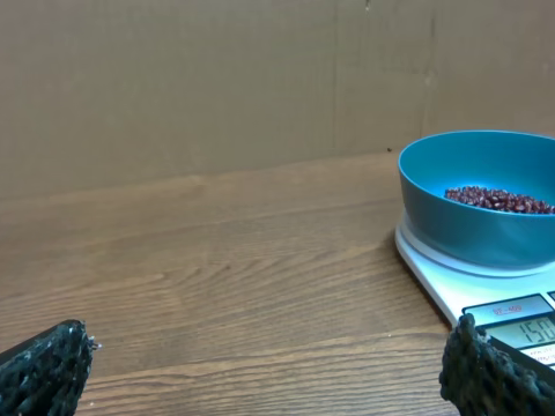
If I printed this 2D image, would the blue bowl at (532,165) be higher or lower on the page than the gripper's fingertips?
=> The blue bowl at (532,165) is higher in the 2D image.
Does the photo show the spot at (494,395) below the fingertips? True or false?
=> True.
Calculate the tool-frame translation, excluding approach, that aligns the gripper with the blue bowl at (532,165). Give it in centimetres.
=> Move 25.6 centimetres right and 5.2 centimetres down.
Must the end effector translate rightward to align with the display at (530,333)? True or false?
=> True.
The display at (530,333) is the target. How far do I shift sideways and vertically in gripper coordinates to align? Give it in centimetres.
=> Move 18.7 centimetres right and 12.8 centimetres down.
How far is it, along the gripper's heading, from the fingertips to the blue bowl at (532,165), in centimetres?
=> Estimated 28.0 centimetres.
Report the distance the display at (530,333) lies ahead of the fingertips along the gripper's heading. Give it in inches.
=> 5.2 inches in the pointing direction.
